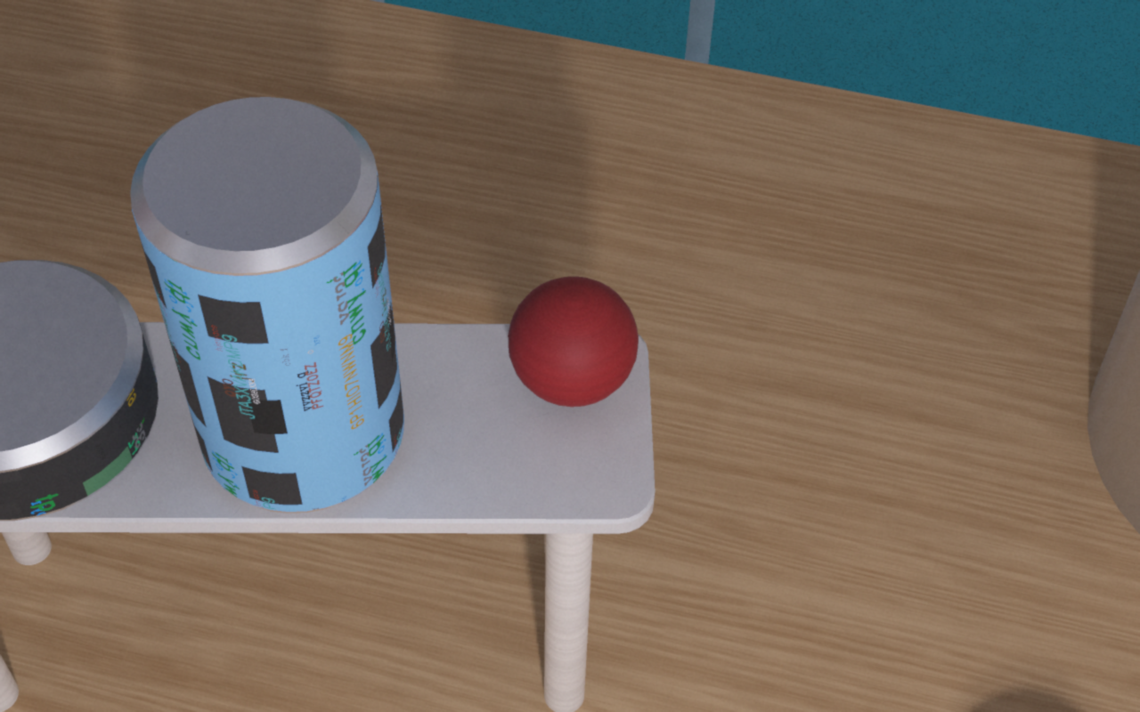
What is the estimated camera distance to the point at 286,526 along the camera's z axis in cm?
50.6

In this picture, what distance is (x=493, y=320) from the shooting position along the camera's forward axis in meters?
0.734

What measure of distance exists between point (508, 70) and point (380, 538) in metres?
0.292

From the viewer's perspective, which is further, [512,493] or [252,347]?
[512,493]

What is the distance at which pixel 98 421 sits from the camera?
0.486 meters

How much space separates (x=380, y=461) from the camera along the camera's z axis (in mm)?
503

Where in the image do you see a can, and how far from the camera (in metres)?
(275, 298), 0.420 metres

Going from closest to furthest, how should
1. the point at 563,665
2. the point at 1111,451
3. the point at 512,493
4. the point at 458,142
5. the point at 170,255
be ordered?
the point at 170,255 → the point at 512,493 → the point at 563,665 → the point at 1111,451 → the point at 458,142

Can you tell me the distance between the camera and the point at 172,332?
0.450 m

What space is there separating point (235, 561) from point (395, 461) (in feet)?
0.539

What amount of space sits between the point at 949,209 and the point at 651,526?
0.239 metres

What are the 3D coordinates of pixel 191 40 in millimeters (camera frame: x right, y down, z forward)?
(-201, -168, 850)

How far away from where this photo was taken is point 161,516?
1.652ft

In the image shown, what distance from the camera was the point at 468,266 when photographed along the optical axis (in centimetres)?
75.4

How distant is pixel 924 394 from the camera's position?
711 millimetres

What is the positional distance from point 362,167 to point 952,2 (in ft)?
6.056

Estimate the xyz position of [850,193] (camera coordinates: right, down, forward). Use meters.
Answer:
(0.139, -0.080, 0.788)

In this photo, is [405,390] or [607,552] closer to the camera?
[405,390]
